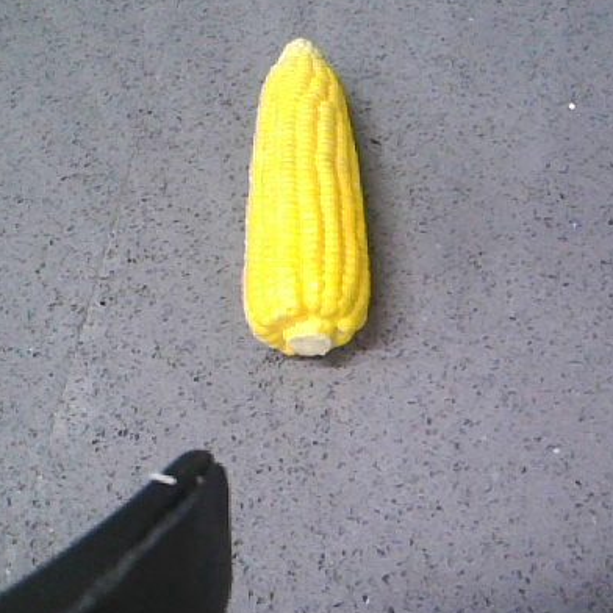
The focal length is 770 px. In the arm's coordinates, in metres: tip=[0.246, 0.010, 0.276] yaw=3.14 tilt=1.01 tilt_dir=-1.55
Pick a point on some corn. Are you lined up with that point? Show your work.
Corn: at (305, 280)
Spot straight below the gripper: below the picture
Gap right in the picture ≈ -0.052 m
Gap up in the picture ≈ 0.139 m
Picture right, in the arm's axes = (cos(yaw), sin(yaw)) = (cos(3.14), sin(3.14)) = (-1.000, 0.002)
Picture up, in the arm's axes = (-sin(yaw), cos(yaw)) = (-0.002, -1.000)
Move = gap right × picture right + gap up × picture up = -0.052 × (-1.000, 0.002) + 0.139 × (-0.002, -1.000) = (0.052, -0.139) m
New position = tip + move = (0.246, 0.010) + (0.052, -0.139) = (0.298, -0.129) m
Length of the move = √(0.052² + (-0.139)²) = 0.148 m
Lined up (within 0.02 m)? 0.148 ≥ 0.02, so no
